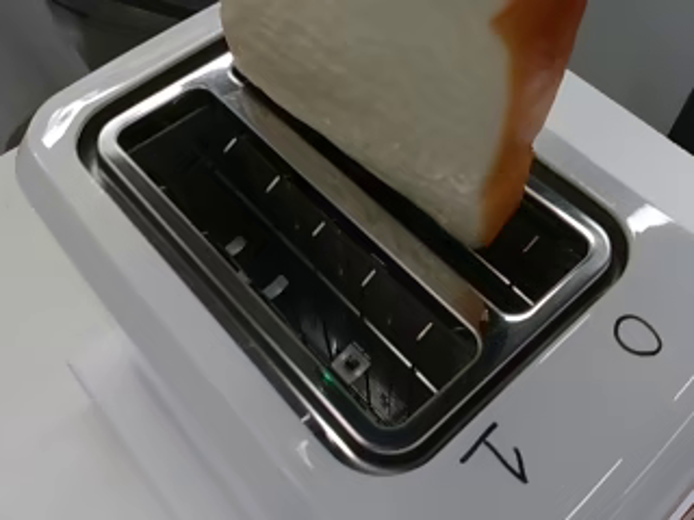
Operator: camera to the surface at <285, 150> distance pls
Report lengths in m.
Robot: It's about 0.217 m away.
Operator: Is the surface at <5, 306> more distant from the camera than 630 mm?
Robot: no
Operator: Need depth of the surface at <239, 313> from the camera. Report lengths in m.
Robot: Estimated at 0.183 m.
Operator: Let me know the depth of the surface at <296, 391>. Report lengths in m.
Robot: 0.170 m.
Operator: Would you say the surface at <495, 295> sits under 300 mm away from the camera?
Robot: yes
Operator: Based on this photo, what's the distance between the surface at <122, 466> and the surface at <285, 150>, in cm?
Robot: roughly 25.1 cm
